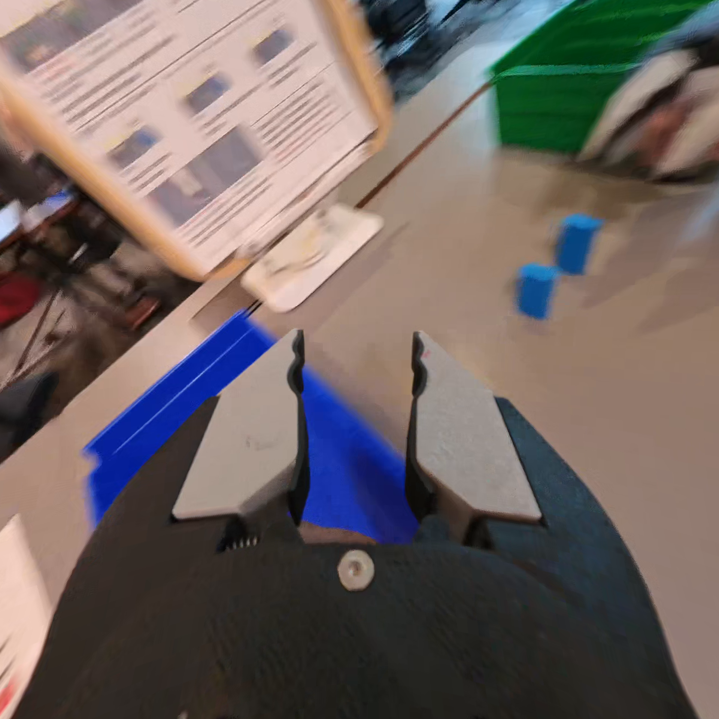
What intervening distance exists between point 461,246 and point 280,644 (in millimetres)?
446

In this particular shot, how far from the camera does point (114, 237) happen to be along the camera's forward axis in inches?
91.07

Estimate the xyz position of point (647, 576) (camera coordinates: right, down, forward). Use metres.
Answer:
(0.193, 0.146, 0.202)

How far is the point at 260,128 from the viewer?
1.063 feet

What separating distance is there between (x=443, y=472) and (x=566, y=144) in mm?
562

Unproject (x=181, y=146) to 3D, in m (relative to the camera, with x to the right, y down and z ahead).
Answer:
(-0.174, -0.208, 0.296)

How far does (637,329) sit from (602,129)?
6.94 inches

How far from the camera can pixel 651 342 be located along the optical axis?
274 millimetres

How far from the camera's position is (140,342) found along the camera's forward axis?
555 mm

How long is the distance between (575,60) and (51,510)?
1058 mm

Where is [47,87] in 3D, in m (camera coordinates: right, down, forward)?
(-0.249, -0.218, 0.241)

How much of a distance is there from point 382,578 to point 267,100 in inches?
16.70

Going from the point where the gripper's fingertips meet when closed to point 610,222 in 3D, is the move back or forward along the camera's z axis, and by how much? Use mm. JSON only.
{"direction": "forward", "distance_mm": 202}

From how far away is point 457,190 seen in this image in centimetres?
47.9

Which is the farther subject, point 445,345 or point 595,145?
point 445,345

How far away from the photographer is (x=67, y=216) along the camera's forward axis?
5.212 feet

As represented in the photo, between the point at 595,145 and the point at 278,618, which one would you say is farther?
the point at 595,145

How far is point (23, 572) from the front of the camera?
37.6 cm

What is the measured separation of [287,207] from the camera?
1.184 feet

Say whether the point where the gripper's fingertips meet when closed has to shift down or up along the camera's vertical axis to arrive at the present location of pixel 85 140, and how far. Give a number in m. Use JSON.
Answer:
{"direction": "up", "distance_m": 0.175}

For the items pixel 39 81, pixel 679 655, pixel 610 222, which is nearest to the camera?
pixel 679 655

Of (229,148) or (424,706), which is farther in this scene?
(229,148)

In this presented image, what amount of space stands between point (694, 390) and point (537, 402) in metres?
0.113

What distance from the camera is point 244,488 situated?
66 millimetres

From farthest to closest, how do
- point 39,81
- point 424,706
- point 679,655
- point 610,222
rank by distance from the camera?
point 610,222 > point 39,81 > point 679,655 > point 424,706

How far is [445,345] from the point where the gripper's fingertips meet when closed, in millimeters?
215

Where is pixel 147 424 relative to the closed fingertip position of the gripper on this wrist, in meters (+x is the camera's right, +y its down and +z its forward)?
(-0.227, 0.085, 0.171)
